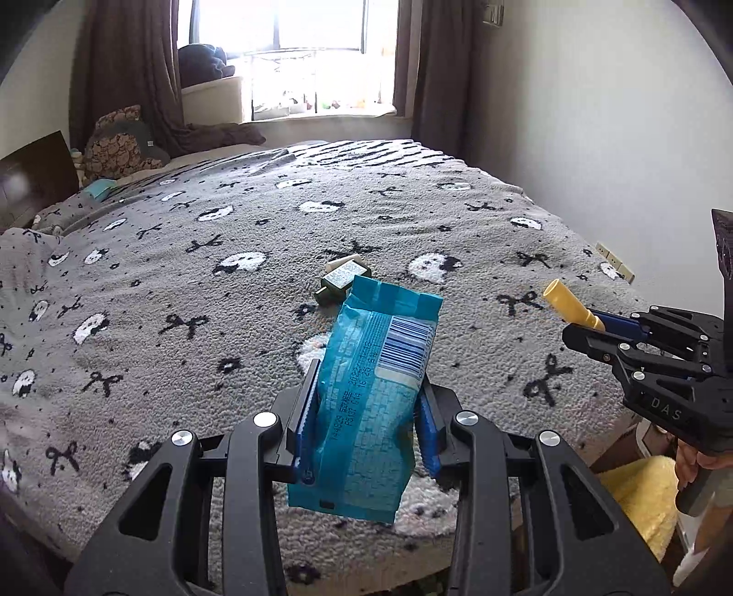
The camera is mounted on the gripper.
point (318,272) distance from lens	41cm.
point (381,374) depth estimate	9cm.
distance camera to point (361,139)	154cm.
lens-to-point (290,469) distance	6cm.
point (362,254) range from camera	46cm.
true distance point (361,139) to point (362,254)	140cm.
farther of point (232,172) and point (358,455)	Point (232,172).
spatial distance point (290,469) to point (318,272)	37cm.
